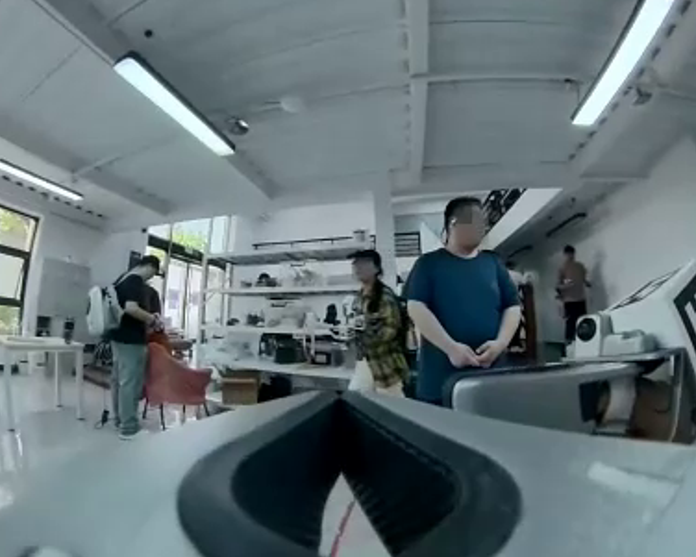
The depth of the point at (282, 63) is 1.64 m.
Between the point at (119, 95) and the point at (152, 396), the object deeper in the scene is the point at (152, 396).
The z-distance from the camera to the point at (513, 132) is 2.40 m.
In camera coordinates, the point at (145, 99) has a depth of 1.76 m.
